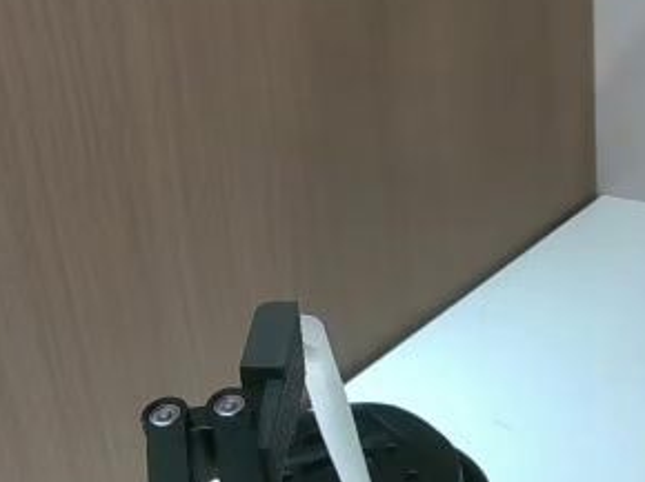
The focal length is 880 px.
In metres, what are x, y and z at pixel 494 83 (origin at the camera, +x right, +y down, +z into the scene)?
(0.122, -0.112, 0.606)

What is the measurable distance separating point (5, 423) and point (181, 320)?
90 mm

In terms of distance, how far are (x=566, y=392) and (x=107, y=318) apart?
10.08 inches

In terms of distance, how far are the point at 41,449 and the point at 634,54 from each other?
525 mm

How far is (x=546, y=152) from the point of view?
679 mm

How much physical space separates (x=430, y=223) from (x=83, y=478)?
0.267 metres

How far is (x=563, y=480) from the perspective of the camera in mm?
431

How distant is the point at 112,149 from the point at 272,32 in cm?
10.7

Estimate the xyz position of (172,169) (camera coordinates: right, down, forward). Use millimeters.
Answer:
(-68, -34, 418)

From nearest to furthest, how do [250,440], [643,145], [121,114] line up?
[250,440], [121,114], [643,145]

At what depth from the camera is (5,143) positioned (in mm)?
356

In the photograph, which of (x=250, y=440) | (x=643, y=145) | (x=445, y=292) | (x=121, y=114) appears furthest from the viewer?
(x=643, y=145)

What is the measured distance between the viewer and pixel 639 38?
0.675m

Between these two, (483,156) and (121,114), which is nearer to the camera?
(121,114)

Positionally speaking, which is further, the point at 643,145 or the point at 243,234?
the point at 643,145

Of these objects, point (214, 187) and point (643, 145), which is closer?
point (214, 187)

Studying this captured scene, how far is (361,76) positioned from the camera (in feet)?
1.649

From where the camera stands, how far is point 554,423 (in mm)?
473

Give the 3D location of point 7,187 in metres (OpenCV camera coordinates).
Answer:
(-0.121, -0.022, 0.361)

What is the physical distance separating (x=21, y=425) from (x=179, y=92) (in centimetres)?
15.6

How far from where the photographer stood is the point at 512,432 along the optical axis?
1.549ft

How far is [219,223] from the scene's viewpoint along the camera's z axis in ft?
1.461

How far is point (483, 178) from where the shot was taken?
620 mm
